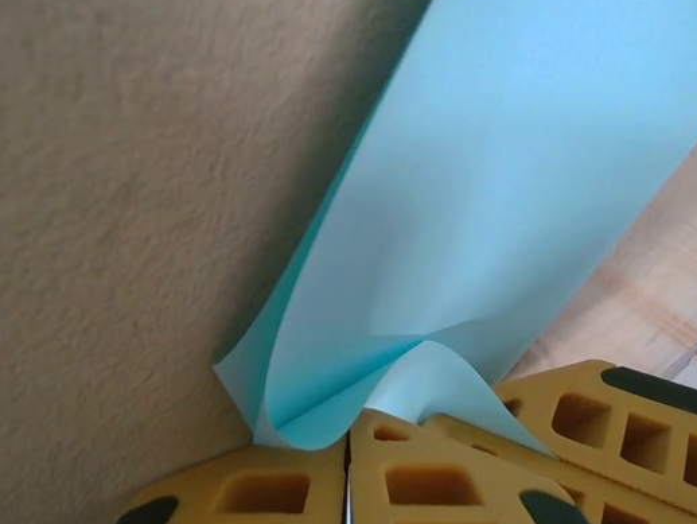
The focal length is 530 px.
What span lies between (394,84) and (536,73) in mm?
28

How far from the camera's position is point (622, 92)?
0.089 meters

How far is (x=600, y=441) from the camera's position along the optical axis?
104mm

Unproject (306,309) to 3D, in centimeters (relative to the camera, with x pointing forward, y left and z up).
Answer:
(6.7, 0.5, -0.6)

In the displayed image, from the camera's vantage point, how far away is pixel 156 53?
0.119ft

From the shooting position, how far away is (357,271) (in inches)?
2.76

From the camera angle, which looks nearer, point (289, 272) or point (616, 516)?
point (289, 272)

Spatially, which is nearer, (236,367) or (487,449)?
(236,367)

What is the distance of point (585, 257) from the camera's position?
0.425ft

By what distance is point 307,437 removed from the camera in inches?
2.92

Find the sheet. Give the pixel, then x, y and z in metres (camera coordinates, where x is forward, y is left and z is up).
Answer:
(520, 123), at (0.075, -0.025, 0.020)

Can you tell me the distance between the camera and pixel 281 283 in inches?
2.41

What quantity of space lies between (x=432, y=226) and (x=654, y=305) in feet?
0.715

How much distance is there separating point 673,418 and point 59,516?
0.108 metres

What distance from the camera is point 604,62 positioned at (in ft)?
0.263

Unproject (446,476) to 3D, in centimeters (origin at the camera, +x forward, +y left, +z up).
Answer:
(7.3, -1.3, -2.9)

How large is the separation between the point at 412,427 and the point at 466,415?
3.3 centimetres

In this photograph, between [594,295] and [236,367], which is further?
[594,295]
